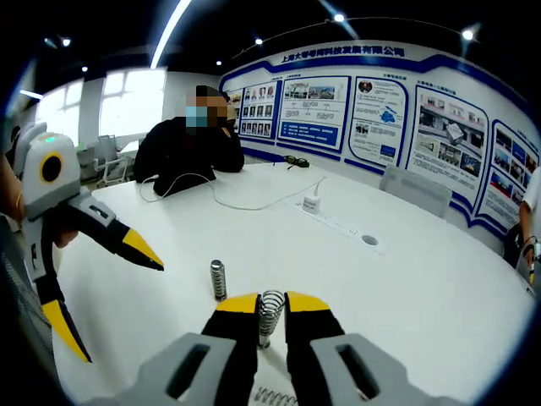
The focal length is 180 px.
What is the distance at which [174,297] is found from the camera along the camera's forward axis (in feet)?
0.57

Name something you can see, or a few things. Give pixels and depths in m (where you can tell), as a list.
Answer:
- spring (270, 310)
- person (190, 144): 0.531 m

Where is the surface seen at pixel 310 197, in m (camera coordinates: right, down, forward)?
(0.092, -0.029, 0.434)

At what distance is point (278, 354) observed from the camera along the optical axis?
133mm

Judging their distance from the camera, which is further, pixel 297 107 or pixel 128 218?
pixel 297 107

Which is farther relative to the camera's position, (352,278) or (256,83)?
(256,83)

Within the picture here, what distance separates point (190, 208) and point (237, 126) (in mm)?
3769

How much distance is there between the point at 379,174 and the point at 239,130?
299.9 centimetres

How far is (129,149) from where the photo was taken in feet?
5.03

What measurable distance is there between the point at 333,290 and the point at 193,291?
0.19 m

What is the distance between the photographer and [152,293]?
0.552 feet

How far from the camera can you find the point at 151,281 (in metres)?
0.19

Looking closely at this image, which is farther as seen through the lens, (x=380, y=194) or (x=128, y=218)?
(x=380, y=194)

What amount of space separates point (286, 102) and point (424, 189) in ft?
8.20

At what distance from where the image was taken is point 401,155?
151.3cm

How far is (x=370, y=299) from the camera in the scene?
8.05 inches

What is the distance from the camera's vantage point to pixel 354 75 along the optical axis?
158.9 cm

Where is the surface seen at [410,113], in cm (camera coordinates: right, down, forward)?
(147.6, -102.9, 127.8)
